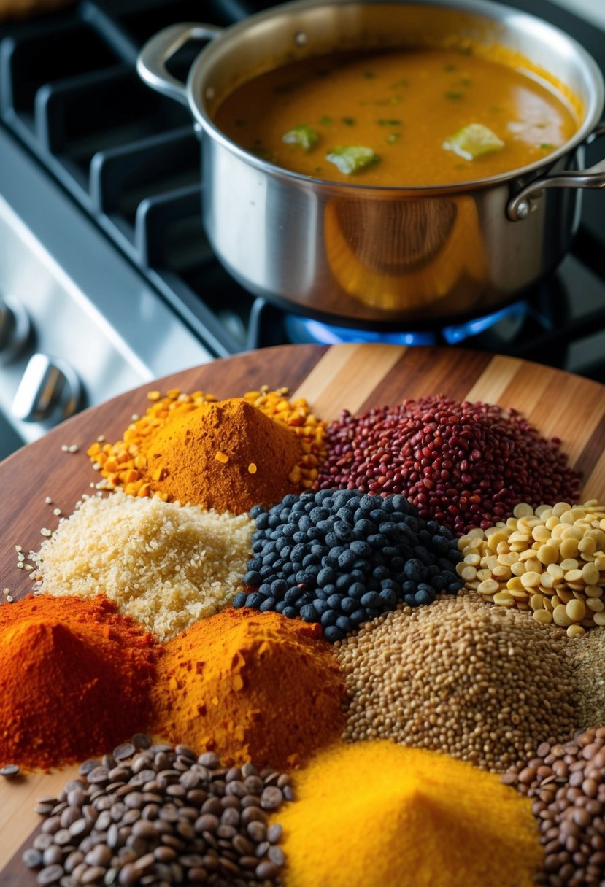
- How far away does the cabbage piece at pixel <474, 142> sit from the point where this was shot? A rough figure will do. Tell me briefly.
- About 80 cm from the camera.
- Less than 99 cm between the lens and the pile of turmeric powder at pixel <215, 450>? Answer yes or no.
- yes
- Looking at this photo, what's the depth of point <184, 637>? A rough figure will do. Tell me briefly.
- 70 cm or so.
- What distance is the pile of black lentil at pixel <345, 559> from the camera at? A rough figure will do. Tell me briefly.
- I'd say 71 cm.
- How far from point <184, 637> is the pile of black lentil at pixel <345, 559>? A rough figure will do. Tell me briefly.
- Looks like 8 cm.
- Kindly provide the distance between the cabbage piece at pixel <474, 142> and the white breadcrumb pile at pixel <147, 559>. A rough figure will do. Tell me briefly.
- Straight line: 28 cm.
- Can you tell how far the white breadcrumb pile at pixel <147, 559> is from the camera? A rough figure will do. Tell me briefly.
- About 72 cm from the camera.
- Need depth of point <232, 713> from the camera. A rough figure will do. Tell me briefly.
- Around 66 cm.
